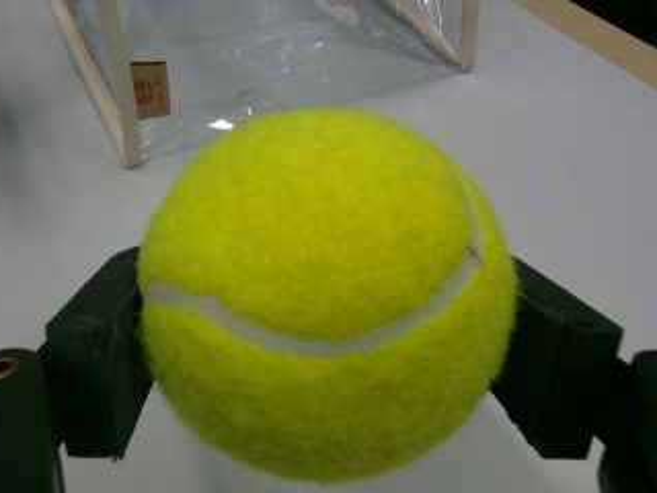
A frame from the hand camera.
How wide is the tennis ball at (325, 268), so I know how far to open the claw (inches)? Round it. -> ~2 inches.
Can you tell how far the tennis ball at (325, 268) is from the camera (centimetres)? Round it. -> ~6 centimetres.
